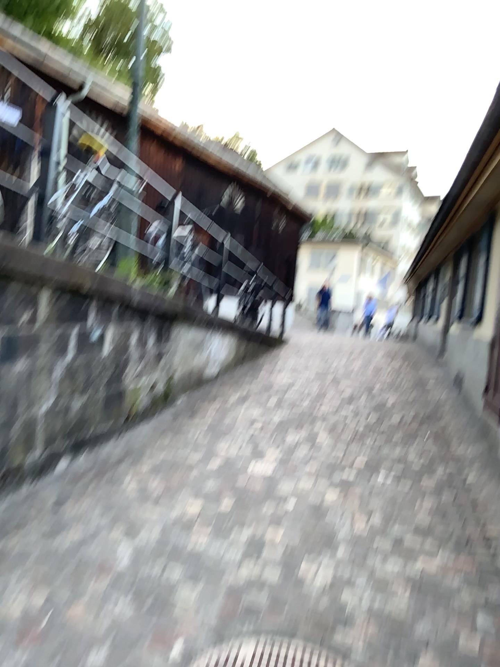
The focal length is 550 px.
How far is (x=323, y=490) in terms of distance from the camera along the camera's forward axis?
3520mm

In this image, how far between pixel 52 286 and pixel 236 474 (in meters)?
1.66

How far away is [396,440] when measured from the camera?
183 inches

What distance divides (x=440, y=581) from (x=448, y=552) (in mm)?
317

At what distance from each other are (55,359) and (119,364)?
2.94ft

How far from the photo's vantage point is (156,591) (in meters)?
2.30

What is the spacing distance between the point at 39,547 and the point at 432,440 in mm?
3351

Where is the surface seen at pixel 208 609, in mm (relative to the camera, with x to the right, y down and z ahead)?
(-162, 1131, 2215)

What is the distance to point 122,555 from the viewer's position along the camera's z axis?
2.54 meters

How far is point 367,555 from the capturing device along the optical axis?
2760 millimetres

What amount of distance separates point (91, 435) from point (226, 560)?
172 cm

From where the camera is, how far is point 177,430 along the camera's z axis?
442cm

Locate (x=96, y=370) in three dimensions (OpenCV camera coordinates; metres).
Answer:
(-1.07, 0.31, 3.90)

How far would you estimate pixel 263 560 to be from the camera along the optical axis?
262 cm

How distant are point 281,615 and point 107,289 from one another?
2.47 m

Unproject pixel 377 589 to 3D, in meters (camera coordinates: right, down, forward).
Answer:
(0.57, 1.17, 2.48)

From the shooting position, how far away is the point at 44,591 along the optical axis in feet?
7.34

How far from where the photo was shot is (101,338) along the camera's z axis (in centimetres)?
394
